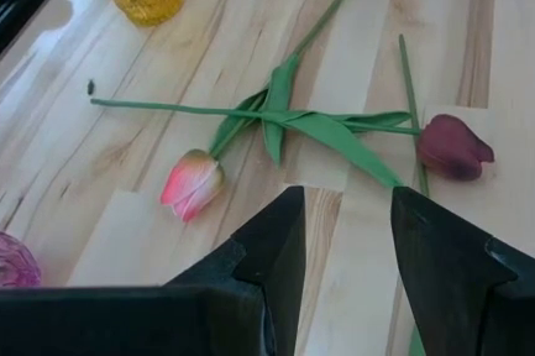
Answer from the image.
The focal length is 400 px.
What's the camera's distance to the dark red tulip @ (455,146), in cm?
24.3 centimeters
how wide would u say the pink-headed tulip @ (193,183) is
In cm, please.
3.5 centimeters
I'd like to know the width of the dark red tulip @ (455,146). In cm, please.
4.3 centimeters
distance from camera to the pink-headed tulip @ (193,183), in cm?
26.4 centimeters
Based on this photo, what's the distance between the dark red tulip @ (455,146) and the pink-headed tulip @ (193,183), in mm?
168 millimeters
